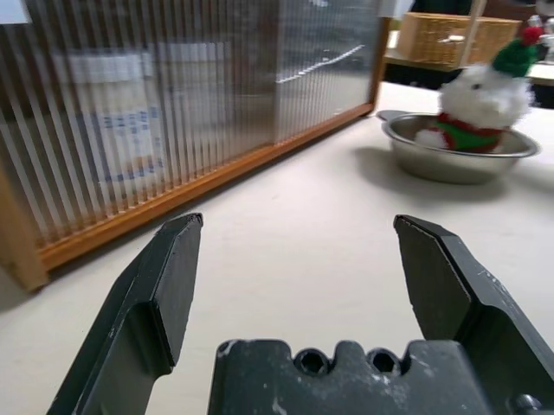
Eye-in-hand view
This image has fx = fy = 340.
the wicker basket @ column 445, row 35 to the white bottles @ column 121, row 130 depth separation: 78.0 cm
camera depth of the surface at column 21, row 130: 17.3 cm
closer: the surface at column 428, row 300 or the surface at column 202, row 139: the surface at column 428, row 300
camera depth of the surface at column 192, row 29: 23.1 cm
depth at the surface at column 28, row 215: 18.9 cm
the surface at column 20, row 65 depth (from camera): 16.4 cm
